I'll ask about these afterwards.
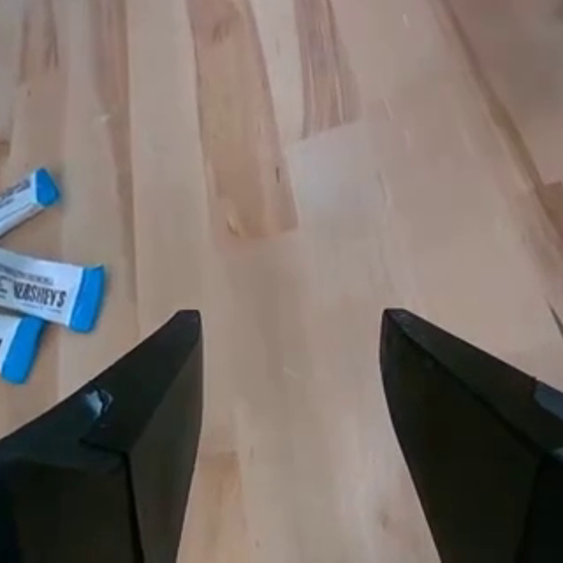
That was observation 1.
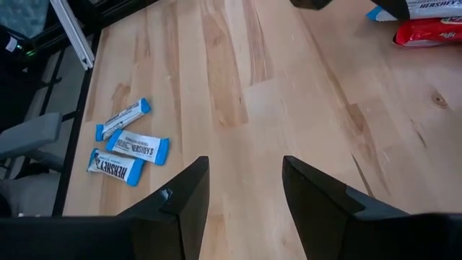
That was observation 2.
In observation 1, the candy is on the left.
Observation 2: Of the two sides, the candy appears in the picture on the left.
